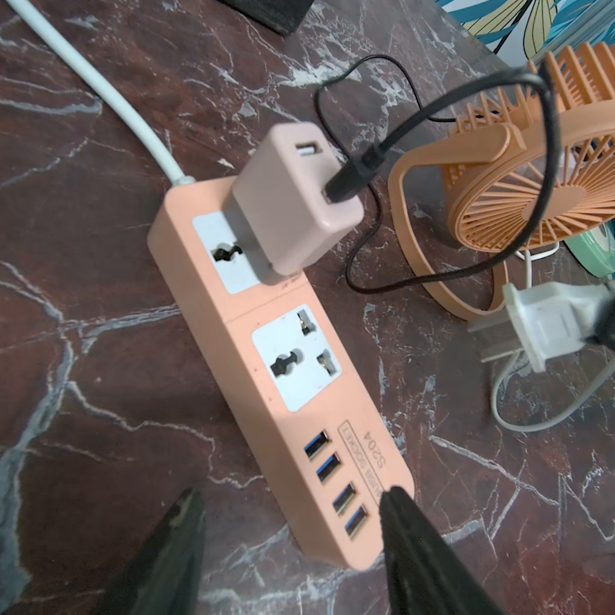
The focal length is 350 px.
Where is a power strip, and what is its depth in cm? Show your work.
Pixel: (304, 411)
Edge pixels: (191, 184), (377, 555)
Apparent size = √((377 − 191)² + (555 − 184)²) = 415 px
True size ≈ 15.7 cm
Distance from the camera = focal length × true size / apparent size = 350 × 15.7 / 415 = 13.2 cm
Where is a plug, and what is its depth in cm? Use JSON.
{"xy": [298, 225], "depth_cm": 11.9}
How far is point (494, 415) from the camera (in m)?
0.26
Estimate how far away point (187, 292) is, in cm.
14.4
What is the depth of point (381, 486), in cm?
14.5
